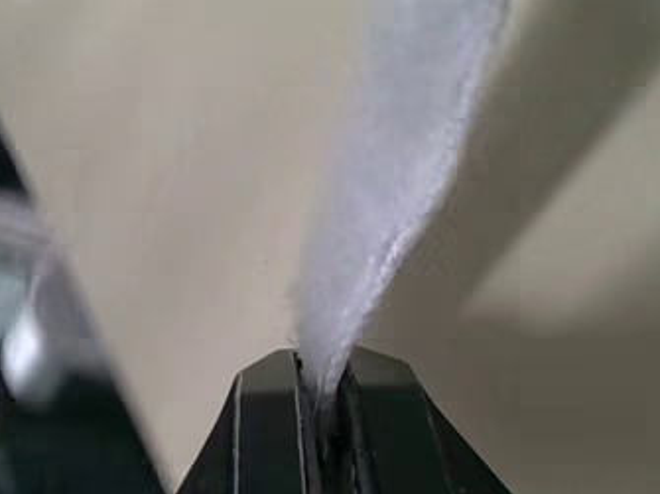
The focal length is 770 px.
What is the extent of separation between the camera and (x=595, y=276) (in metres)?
0.098

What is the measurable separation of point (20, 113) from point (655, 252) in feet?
0.565

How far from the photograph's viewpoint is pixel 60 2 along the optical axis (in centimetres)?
20.6

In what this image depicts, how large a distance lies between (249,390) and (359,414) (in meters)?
0.012

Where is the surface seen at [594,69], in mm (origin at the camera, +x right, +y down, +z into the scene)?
(34, -23, 104)

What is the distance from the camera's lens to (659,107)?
0.099 m

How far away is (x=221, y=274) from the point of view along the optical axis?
14.2cm

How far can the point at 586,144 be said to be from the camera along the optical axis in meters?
0.103

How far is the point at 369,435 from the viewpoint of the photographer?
0.247 ft

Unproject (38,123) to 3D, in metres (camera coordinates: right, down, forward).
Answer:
(-0.077, -0.033, 0.202)

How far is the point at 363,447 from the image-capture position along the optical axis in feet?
0.243

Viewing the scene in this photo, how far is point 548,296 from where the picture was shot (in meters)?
0.100

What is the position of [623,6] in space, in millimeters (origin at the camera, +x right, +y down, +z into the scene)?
(37, -30, 104)

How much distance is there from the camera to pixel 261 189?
139mm

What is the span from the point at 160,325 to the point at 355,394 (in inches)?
3.13

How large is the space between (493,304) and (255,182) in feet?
0.183

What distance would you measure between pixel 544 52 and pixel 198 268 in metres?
0.074
